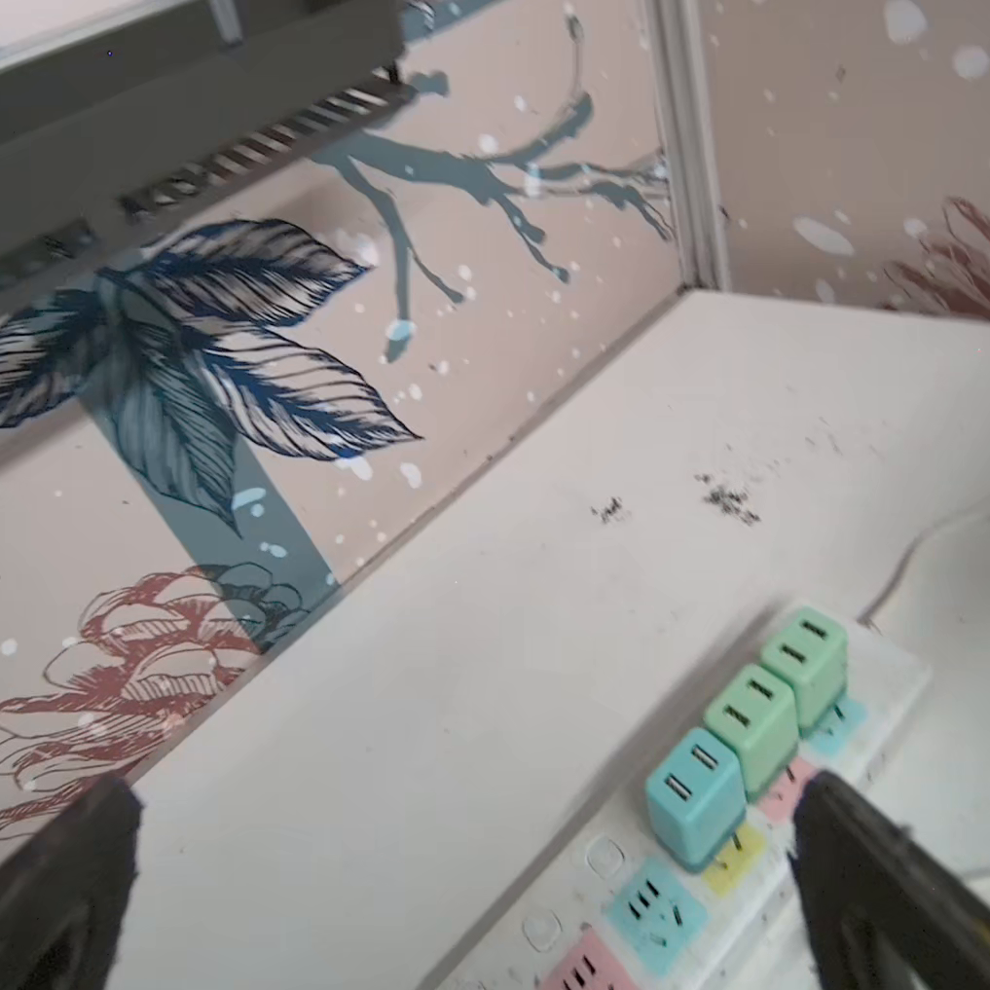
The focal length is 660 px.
Prompt: The teal plug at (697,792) should sit in the middle of the final image. Trimming is not allowed, only adding canvas: which side, right or left?
Response: Right

Prompt: Assuming x increases rightward, does the white power strip have a smaller x-coordinate than the image's centre pixel?
Response: No

Prompt: Hooking the teal plug and towing it rightward across the picture would take it which way, away from the centre or toward the centre?
Response: Away from the centre

Prompt: Because of the white power strip, which side of the frame is the safe lane, left or right?
Response: Left

